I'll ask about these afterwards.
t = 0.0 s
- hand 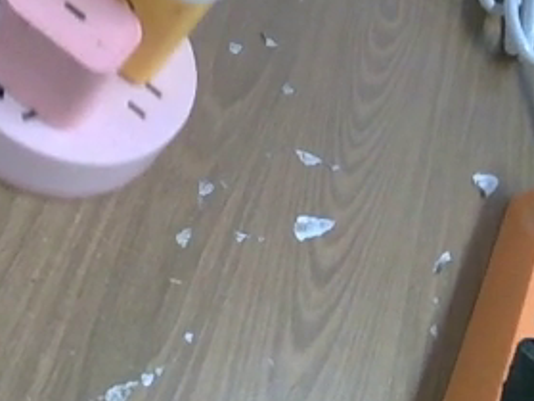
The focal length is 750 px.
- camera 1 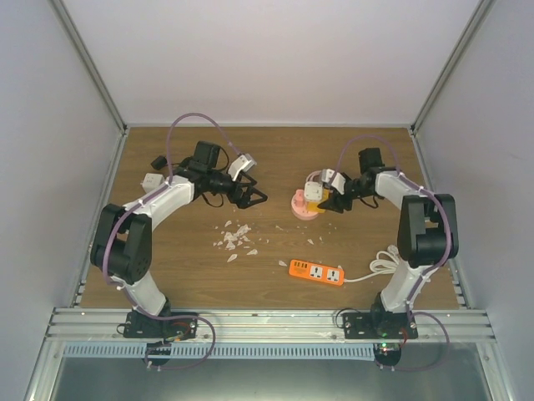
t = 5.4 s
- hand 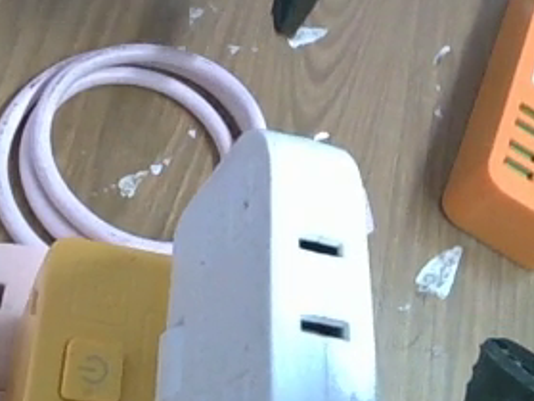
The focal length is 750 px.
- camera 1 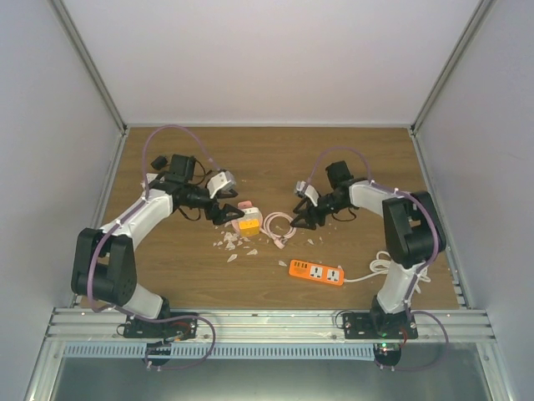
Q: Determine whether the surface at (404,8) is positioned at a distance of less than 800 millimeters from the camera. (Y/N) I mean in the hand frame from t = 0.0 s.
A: Y.
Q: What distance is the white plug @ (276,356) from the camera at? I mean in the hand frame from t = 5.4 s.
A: 106 millimeters.
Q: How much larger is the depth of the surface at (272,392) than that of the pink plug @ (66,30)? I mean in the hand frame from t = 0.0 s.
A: 75 millimeters.
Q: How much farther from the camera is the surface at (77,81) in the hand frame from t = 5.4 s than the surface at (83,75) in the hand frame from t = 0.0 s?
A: 64 millimeters.
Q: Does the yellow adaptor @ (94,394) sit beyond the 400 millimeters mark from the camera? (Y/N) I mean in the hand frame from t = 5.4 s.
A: N.
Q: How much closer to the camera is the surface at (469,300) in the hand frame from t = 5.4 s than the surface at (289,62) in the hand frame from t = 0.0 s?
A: 58 millimeters.
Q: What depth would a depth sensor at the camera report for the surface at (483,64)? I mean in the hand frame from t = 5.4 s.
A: 375 millimeters.
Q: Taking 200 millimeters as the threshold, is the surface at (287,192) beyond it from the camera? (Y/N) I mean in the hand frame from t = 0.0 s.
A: Y.
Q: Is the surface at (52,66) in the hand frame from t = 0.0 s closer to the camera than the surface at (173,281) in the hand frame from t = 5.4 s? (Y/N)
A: N.
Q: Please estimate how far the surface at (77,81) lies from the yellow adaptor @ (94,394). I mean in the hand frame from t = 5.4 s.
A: 159 millimeters.
